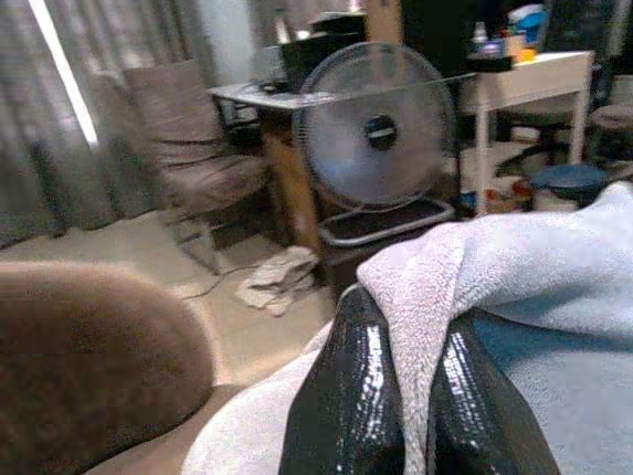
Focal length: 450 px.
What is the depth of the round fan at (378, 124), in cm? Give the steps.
Actual size ≈ 42.8 cm
Edges: (303, 155), (450, 96)
Size in the image = sqrt((450 - 303)^2 + (155 - 96)^2) = 158 px
Depth = focal length * actual size / size in the image = 450 * 42.8 / 158 = 121.9 cm
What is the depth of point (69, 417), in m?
0.594
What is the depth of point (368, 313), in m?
0.074
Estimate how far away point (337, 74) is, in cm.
113.7
